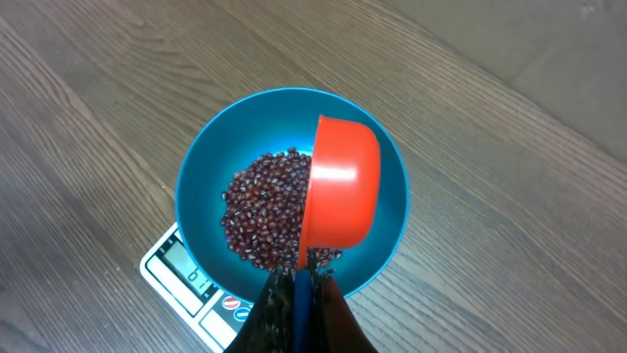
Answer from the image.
Between the spot at pixel 128,327 and the spot at pixel 299,23, the one that lies farther from the camera is the spot at pixel 299,23.
The camera's distance to the spot at pixel 498,118 comes out to 37.6 centimeters.
Between the spot at pixel 372,64 and the spot at pixel 550,253, the object deeper in the scene is the spot at pixel 372,64.
The distance from the camera to the spot at pixel 558,52 is 33.4 centimeters.
Seen from the camera, the spot at pixel 483,125 lies at a depth of 37.2 centimeters.
